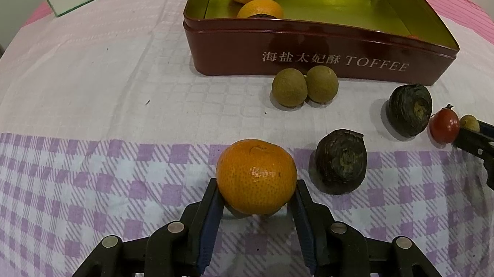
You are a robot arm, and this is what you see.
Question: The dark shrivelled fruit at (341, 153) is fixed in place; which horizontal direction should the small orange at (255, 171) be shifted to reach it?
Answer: right

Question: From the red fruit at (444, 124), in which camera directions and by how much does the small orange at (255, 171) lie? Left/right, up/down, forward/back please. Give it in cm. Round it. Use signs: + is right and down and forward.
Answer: -15, 2, -4

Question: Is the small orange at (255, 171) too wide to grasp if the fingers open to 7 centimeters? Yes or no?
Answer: no

